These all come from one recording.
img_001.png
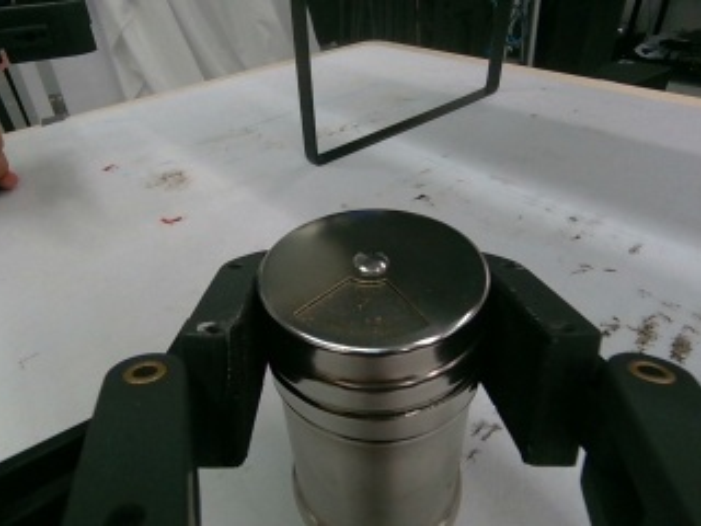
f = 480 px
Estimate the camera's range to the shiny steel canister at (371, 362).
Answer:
7.0 cm
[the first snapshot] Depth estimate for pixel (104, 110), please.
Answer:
41.2 cm
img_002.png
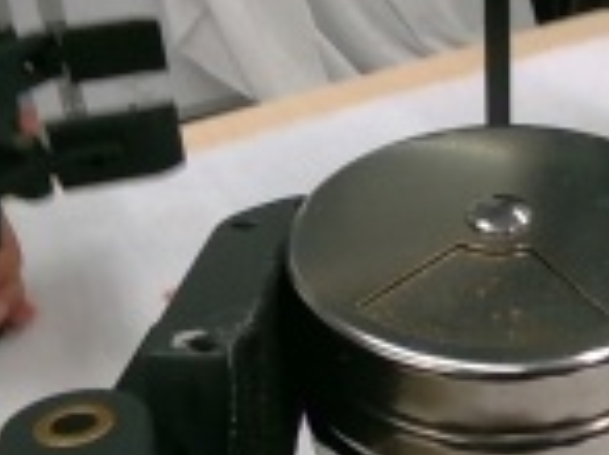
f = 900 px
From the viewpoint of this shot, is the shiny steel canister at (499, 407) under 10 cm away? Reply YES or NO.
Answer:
YES
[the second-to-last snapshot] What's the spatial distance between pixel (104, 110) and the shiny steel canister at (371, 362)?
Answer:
43.5 cm
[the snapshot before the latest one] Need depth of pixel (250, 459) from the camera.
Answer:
14.1 cm
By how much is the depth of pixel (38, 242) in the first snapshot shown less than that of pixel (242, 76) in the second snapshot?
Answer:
157.4 cm
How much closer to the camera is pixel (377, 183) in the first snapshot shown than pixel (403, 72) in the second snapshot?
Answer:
35.5 cm
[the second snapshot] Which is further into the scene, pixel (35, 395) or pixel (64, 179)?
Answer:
pixel (35, 395)
